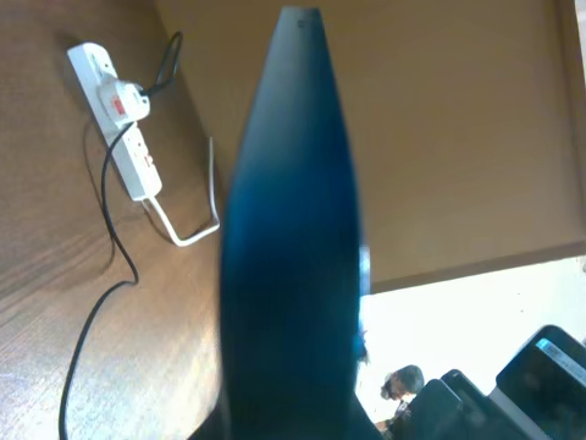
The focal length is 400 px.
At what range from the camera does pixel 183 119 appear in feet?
2.648

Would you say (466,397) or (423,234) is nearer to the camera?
(466,397)

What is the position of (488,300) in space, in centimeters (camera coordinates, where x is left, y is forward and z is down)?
(-136.3, 272.3, 55.6)

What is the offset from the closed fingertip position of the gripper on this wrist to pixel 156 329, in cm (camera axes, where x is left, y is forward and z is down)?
(17.7, 42.0, 10.8)

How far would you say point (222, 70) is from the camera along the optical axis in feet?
2.878

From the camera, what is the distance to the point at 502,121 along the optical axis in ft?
2.658

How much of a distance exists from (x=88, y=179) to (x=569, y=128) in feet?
2.898

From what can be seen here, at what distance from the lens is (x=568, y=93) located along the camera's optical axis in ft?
2.561

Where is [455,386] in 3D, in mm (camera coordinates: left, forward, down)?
(-96, 231, 98)

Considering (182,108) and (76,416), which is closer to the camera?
(76,416)

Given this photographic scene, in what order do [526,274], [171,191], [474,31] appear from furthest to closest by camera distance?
[526,274] → [474,31] → [171,191]

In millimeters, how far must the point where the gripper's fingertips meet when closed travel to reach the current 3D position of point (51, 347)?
343

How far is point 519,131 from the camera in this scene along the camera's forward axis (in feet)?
2.661

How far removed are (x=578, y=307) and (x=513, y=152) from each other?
2466mm

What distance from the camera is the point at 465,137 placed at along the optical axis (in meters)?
0.828

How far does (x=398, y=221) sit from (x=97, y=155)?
637 mm

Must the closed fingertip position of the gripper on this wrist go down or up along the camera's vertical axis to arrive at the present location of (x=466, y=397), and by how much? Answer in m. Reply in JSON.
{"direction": "down", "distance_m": 0.069}

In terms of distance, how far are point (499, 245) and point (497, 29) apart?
1.474ft

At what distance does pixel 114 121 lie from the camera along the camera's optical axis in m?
0.504

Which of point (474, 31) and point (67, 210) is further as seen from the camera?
point (474, 31)

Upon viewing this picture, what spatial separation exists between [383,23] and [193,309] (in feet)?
2.158

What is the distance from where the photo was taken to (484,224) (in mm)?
874

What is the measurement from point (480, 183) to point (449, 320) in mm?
2210

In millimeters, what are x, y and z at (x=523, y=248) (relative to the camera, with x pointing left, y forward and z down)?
(-515, 875, 64)

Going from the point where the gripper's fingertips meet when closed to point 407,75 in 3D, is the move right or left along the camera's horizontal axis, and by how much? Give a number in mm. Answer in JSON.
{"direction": "right", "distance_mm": 235}

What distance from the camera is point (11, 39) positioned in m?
0.408

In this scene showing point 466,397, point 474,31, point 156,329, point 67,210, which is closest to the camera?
point 466,397
